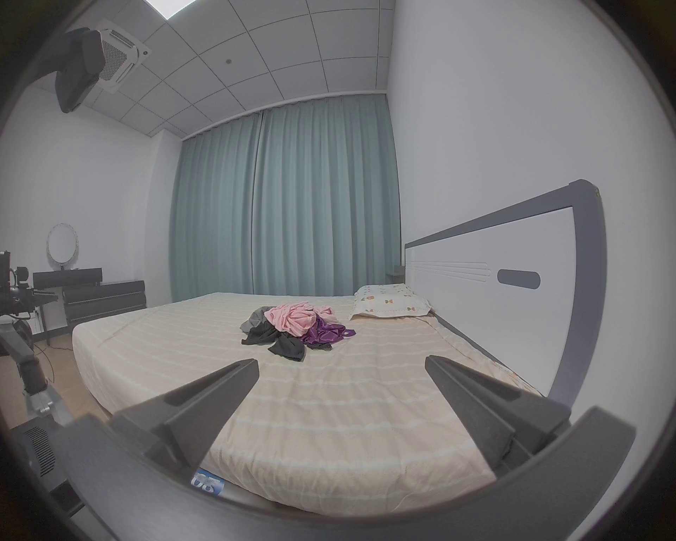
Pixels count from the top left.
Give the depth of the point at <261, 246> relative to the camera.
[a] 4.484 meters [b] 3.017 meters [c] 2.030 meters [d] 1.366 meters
c
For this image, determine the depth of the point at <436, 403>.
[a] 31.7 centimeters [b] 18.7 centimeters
a
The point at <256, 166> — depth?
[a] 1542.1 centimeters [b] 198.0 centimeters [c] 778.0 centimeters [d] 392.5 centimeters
b
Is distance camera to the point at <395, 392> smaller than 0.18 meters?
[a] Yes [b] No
b
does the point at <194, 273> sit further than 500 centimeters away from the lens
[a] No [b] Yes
a
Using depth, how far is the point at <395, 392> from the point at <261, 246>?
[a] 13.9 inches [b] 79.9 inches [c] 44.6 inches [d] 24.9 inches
b
